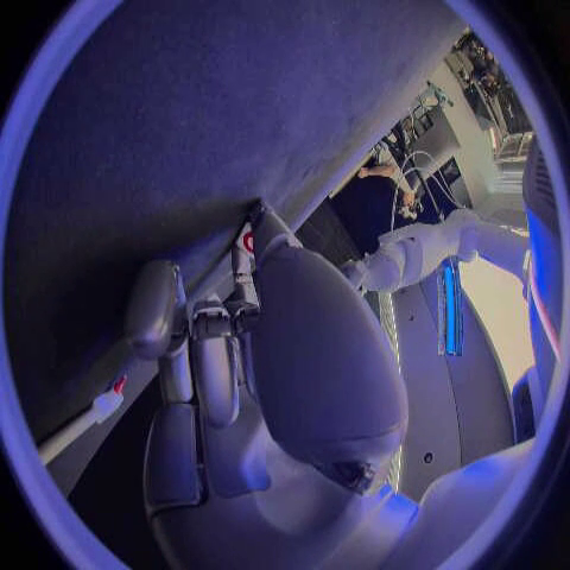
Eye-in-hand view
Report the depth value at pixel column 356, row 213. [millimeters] Approximately 2289 mm.
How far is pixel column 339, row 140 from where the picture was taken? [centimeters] Looks like 13.4 cm.
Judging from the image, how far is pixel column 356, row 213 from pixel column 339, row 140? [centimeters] It's about 256.5 cm.
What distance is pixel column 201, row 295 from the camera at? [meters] It's 0.166 m away.
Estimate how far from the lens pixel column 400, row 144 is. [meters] 0.495 m from the camera.
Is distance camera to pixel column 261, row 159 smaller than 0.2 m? yes
